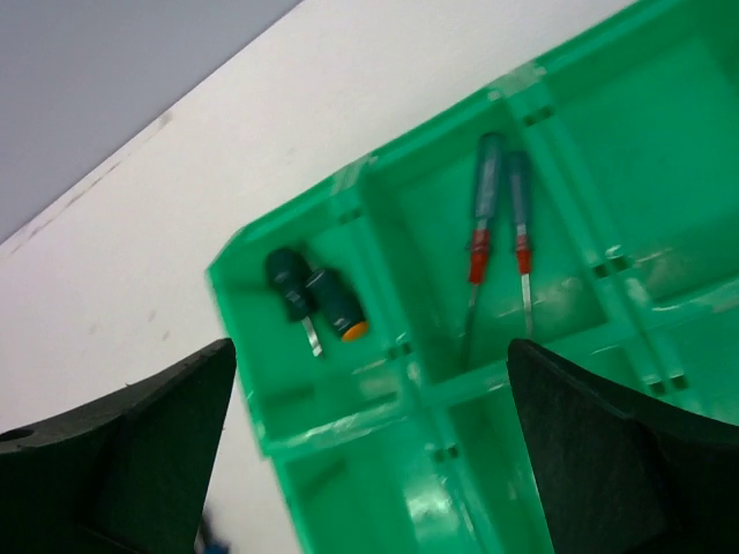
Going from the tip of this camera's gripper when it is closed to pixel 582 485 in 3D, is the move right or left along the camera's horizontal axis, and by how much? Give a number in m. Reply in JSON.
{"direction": "right", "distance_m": 0.047}

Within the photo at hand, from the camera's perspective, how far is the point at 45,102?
1.266 ft

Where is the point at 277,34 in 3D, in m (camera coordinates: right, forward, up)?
(-0.087, 0.402, 0.220)

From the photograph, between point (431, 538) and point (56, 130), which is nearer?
point (431, 538)

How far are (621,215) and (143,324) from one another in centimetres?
43.7

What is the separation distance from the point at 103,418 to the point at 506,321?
0.273 meters

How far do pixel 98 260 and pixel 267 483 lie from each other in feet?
0.985

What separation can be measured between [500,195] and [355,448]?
0.223 metres

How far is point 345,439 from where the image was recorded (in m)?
0.283

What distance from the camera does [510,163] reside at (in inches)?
11.86

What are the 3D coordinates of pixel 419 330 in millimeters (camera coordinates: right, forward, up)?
(27, 277, -31)

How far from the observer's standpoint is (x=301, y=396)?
34.6cm

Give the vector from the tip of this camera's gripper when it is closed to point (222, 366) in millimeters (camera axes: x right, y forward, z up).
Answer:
(-44, -12, -3)

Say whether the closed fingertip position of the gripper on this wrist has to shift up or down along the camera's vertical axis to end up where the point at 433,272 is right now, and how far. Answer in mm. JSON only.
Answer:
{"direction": "up", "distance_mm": 29}

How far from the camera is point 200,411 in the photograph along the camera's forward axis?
120 millimetres

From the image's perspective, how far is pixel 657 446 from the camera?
70mm

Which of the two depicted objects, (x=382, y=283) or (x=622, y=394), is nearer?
(x=622, y=394)

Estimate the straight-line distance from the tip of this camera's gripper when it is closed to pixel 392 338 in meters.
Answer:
0.120

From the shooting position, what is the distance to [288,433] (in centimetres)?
31.7

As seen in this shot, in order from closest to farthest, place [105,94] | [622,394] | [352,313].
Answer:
[622,394]
[352,313]
[105,94]

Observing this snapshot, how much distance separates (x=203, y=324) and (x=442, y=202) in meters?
0.251

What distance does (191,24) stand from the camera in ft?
1.212

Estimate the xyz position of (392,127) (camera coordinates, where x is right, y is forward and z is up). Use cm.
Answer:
(1.3, 35.8, 12.0)

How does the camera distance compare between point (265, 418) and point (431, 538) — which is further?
point (431, 538)

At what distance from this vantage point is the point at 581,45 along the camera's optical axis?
0.892 feet

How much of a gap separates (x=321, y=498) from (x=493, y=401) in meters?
0.140

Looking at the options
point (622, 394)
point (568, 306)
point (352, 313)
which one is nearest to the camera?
point (622, 394)
